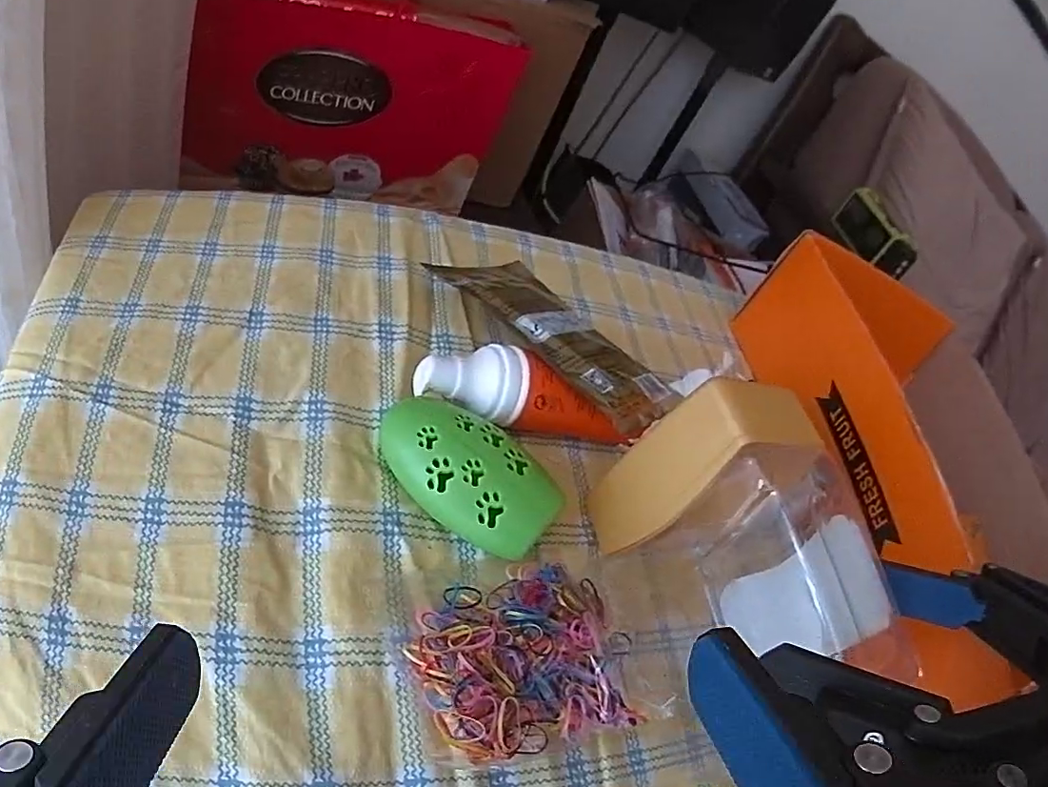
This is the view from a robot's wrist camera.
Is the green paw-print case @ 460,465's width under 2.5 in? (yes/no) yes
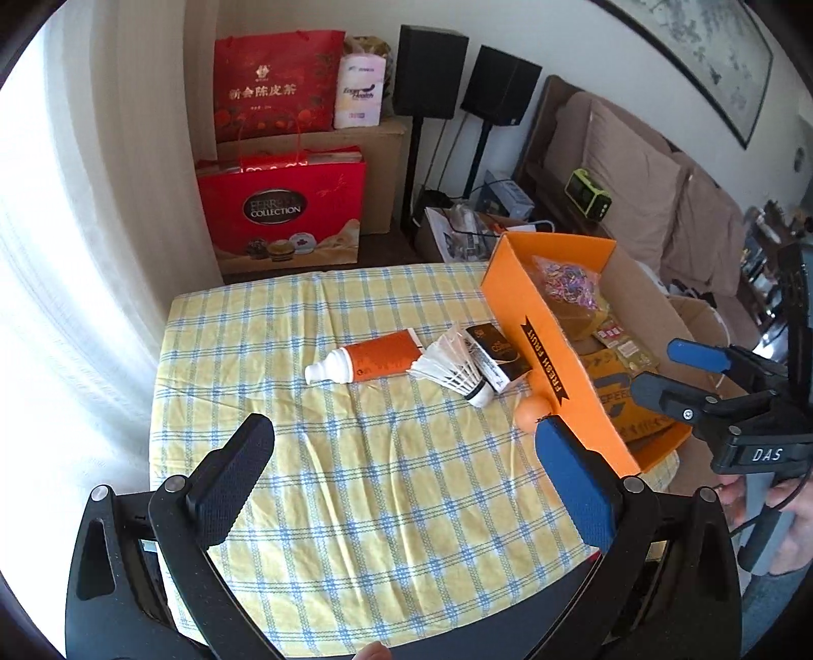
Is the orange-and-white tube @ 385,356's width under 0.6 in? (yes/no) no
